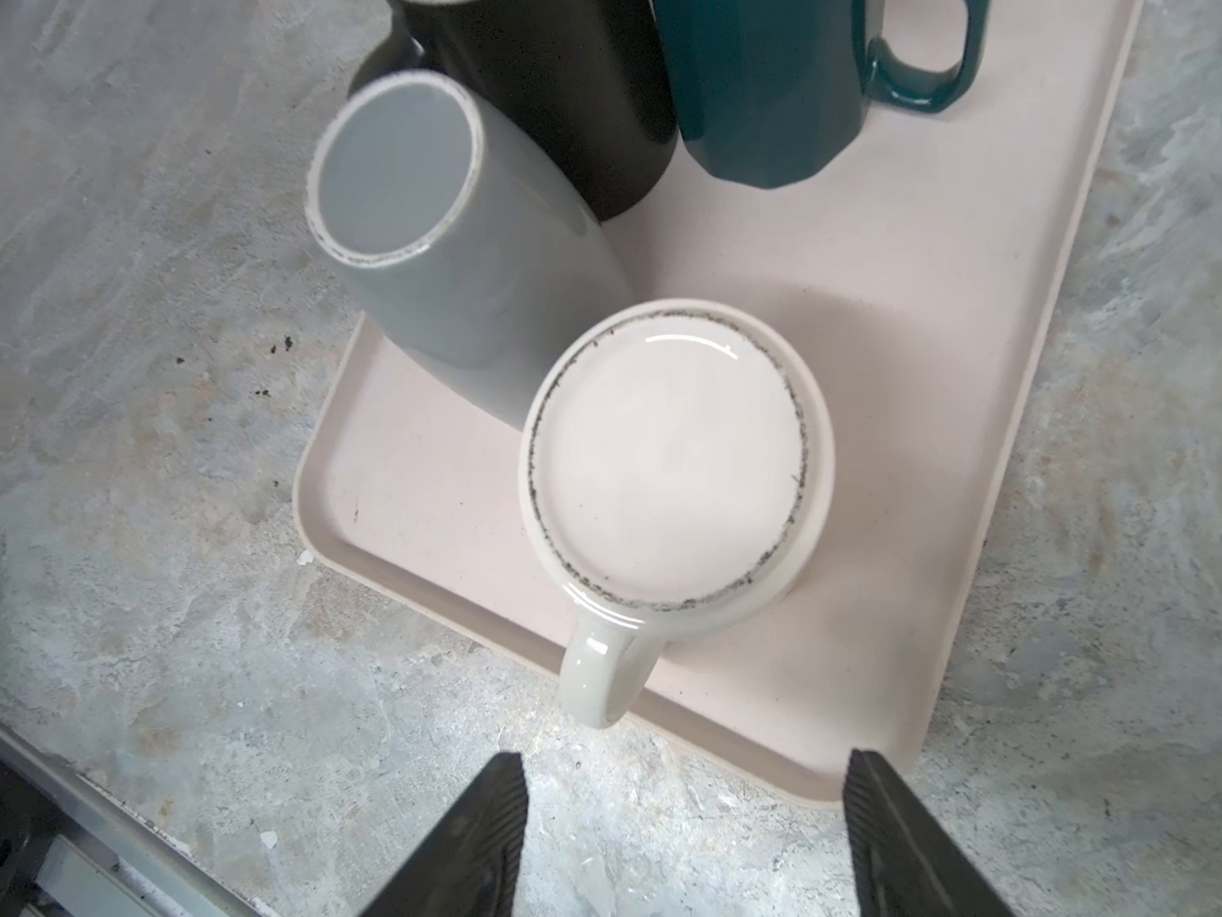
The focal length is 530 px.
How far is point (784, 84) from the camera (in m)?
0.187
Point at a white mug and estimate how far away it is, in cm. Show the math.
Pixel: (674, 448)
Edges: (642, 303), (710, 633)
Size in pixels = sqrt((710 - 642)**2 + (633 - 303)**2) = 337 px
True size ~ 8.0 cm
Depth = focal length * true size / size in pixels = 530 * 8.0 / 337 = 12.6 cm
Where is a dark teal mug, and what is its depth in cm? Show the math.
Pixel: (781, 58)
Edges: (668, 76), (974, 76)
Size in pixels = 974 - 668 = 306 px
True size ~ 11.0 cm
Depth = focal length * true size / size in pixels = 530 * 11.0 / 306 = 19.1 cm
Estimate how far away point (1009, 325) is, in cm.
20.2
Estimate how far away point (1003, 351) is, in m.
0.201
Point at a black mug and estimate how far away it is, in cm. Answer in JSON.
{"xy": [543, 35], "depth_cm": 16.5}
